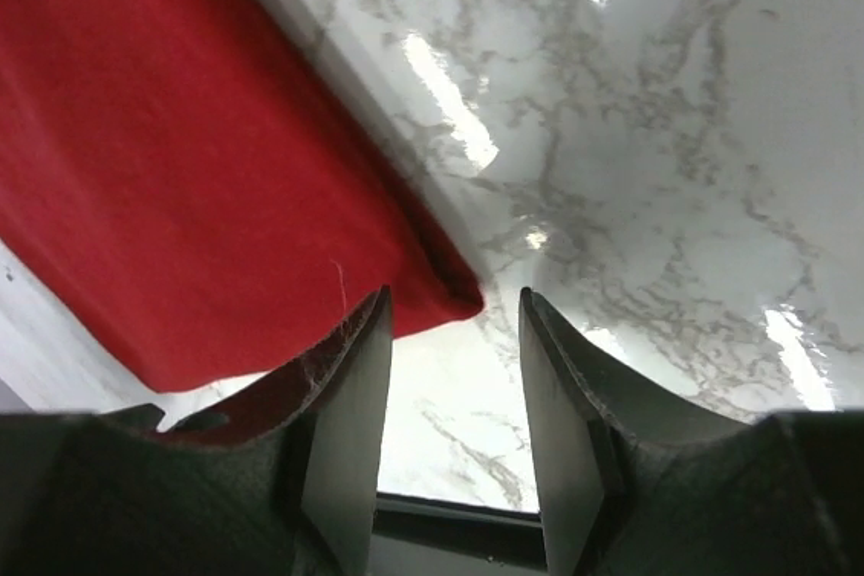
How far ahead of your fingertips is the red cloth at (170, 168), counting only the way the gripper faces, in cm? Around 5.0 cm.
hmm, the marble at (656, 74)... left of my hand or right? Right.
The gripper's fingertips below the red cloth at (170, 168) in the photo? Yes.
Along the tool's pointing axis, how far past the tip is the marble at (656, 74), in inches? Around 0.3 in.
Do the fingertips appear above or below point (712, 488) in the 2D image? Above.
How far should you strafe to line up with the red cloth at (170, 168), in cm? 8.7 cm to the left.
